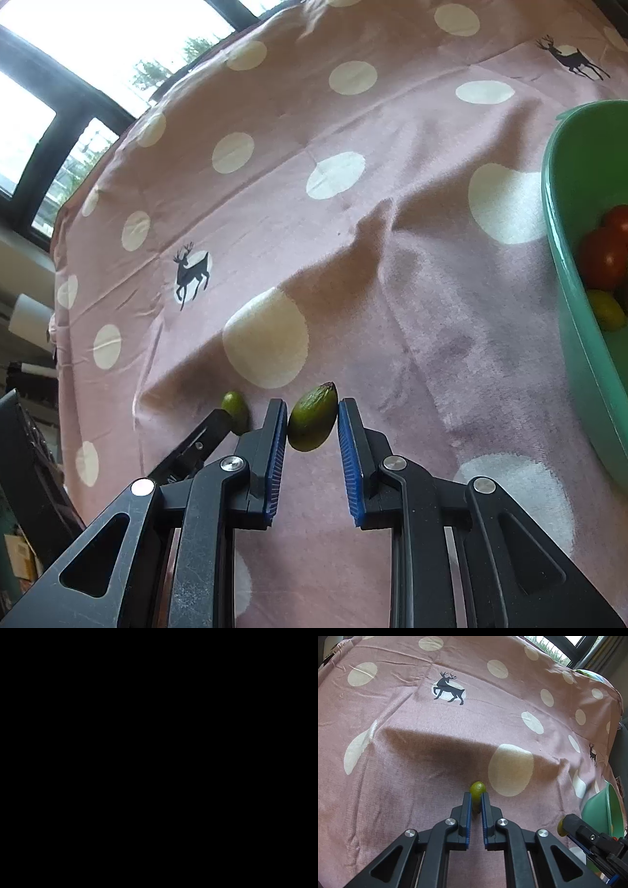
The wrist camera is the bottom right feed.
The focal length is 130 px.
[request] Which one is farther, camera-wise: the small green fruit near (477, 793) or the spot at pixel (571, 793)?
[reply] The spot at pixel (571, 793).
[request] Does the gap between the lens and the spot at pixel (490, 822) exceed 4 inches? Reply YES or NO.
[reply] NO.
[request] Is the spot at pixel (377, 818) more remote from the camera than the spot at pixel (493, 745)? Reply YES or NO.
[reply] NO.
